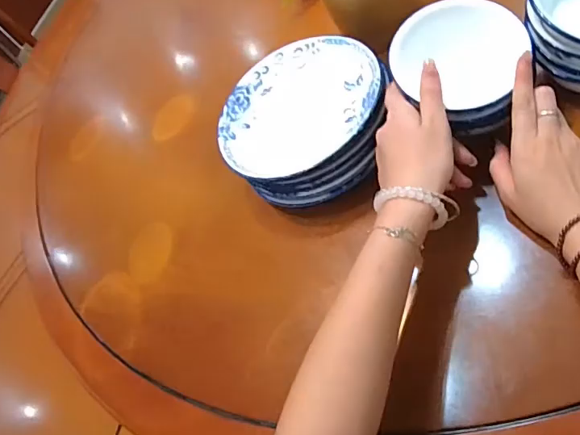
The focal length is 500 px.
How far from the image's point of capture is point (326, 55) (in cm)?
46.9

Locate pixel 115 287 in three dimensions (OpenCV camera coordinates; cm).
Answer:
(-20.9, 7.2, 55.1)

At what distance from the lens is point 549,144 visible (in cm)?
32.0

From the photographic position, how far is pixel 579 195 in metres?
0.310

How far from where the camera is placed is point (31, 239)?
715mm

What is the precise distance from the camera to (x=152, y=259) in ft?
1.773

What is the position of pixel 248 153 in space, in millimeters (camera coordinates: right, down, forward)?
(-40, -57, 448)

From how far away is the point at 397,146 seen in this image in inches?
13.68

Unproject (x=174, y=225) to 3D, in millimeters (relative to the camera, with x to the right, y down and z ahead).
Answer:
(-133, 7, 557)

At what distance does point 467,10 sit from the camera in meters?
0.371

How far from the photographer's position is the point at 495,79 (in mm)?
350

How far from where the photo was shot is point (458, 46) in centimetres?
36.7
